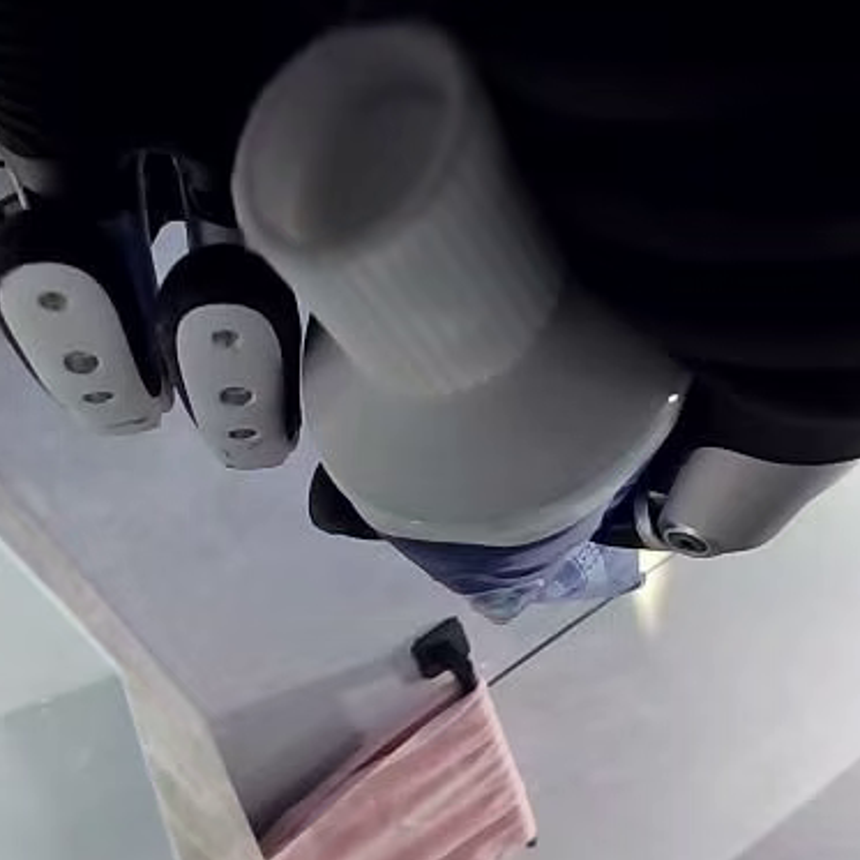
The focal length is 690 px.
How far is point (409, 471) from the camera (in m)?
0.079
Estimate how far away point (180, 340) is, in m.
0.096
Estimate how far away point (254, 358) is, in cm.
9.9
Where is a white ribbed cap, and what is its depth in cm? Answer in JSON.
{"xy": [381, 201], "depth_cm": 5.0}
